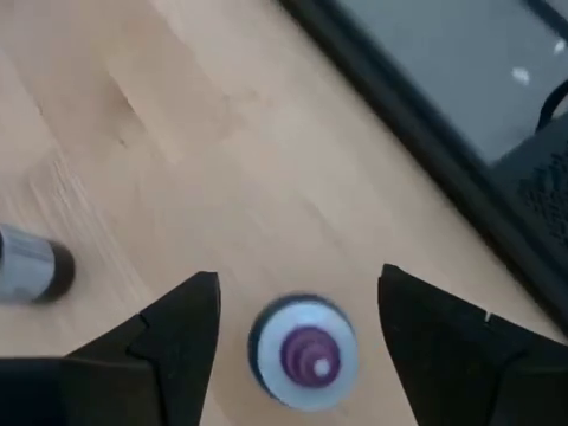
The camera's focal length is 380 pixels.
Which of the purple-topped bottle at pixel 304,353 or the dark frame rail at pixel 438,154 would a wiper moving downward from the image's top border reach sooner?
Answer: The dark frame rail
Stretching a string straight from the camera to each, which of the purple-topped bottle at pixel 304,353 or the dark frame rail at pixel 438,154 needs less string?
Answer: The purple-topped bottle
If I widen the canvas only on the side opposite where the dark frame rail at pixel 438,154 lies relative to the gripper, do I extend the left or right edge?
Answer: Left
If you extend the line from the purple-topped bottle at pixel 304,353 through the dark frame rail at pixel 438,154 beyond the dark frame rail at pixel 438,154, does it keep heading right or left horizontally?
Answer: Right
Which would a tape measure from the camera show a bigger reading for, the purple-topped bottle at pixel 304,353 or the dark frame rail at pixel 438,154?
Answer: The dark frame rail
